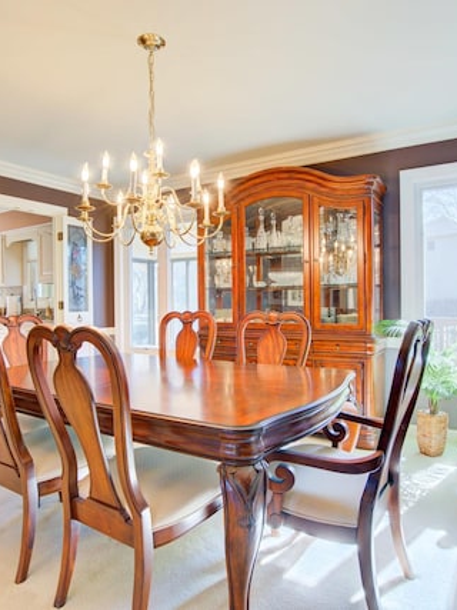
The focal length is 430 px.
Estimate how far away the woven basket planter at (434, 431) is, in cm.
295.9
